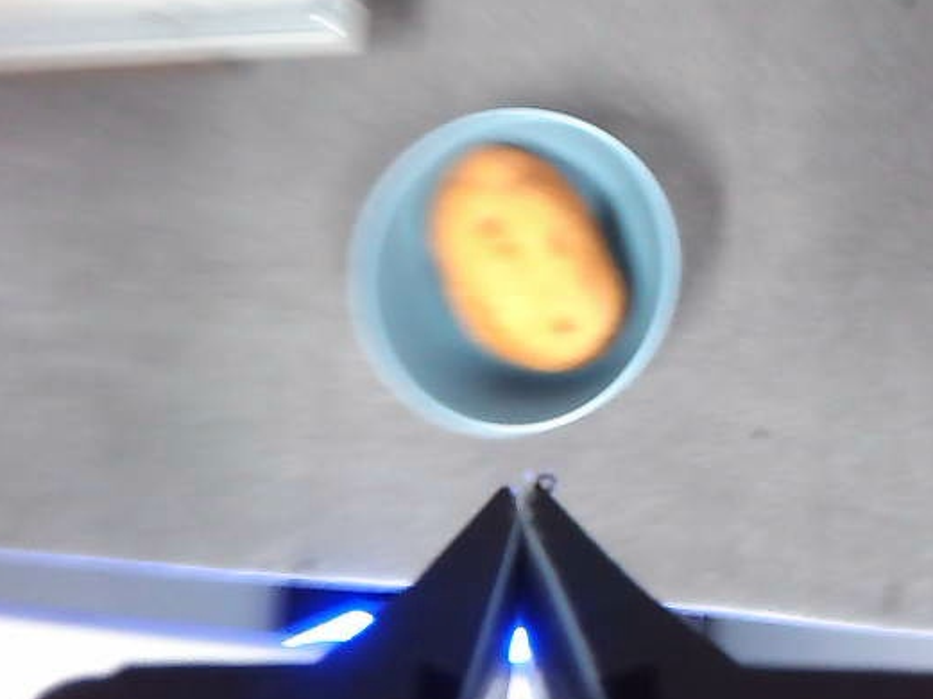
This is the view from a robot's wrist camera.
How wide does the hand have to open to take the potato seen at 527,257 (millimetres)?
It measures about 65 mm.

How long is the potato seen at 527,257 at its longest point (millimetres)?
I'd say 93 mm.

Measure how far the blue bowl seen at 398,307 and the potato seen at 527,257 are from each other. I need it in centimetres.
Around 6.1 cm, point to point.

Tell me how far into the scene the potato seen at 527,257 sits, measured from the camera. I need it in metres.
The potato seen at 527,257 sits about 0.296 m away.

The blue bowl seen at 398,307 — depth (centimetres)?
32.4 cm or so.

